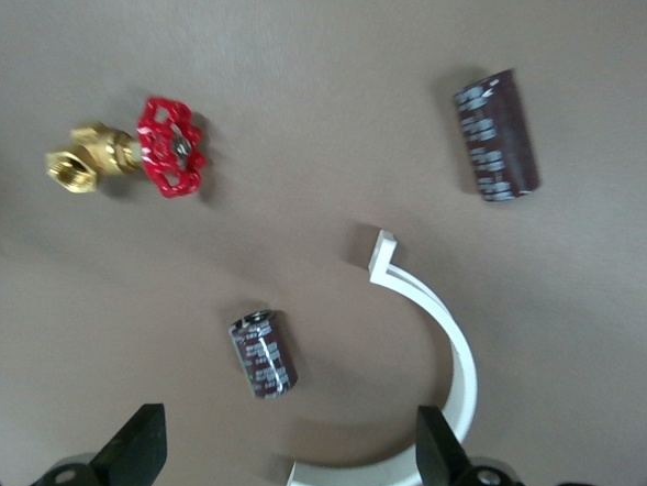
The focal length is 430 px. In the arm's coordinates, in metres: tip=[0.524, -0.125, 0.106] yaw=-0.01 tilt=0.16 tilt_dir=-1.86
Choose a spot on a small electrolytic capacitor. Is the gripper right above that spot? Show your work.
Small electrolytic capacitor: pixel (261, 354)
Spot straight below the gripper: (309, 322)
Gap right in the image ≈ -0.027 m
Gap up in the image ≈ -0.010 m
Image right, in the arm's axes = (cos(yaw), sin(yaw)) = (cos(-0.01), sin(-0.01)) = (1.000, -0.010)
Image up, in the arm's axes = (-sin(yaw), cos(yaw)) = (0.010, 1.000)
Move = gap right × image right + gap up × image up = -0.027 × (1.000, -0.010) + (-0.010) × (0.010, 1.000) = (-0.027, -0.010) m
Target = tip + move = (0.524, -0.125) + (-0.027, -0.010) = (0.497, -0.135) m
Distance to move = √((-0.027)² + (-0.010)²) = 0.029 m
Lined up (within 0.02 m)? 0.029 ≥ 0.02, so no
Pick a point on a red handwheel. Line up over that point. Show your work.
Red handwheel: pixel (154, 146)
Spot straight below the gripper: (309, 322)
Gap right in the image ≈ -0.069 m
Gap up in the image ≈ 0.108 m
Image right, in the arm's axes = (cos(yaw), sin(yaw)) = (cos(-0.01), sin(-0.01)) = (1.000, -0.010)
Image up, in the arm's axes = (-sin(yaw), cos(yaw)) = (0.010, 1.000)
Move = gap right × image right + gap up × image up = -0.069 × (1.000, -0.010) + 0.108 × (0.010, 1.000) = (-0.068, 0.109) m
Target = tip + move = (0.524, -0.125) + (-0.068, 0.109) = (0.456, -0.016) m
Distance to move = √((-0.068)² + 0.109²) = 0.128 m
Lined up already (within 0.02 m)? 0.128 ≥ 0.02, so no
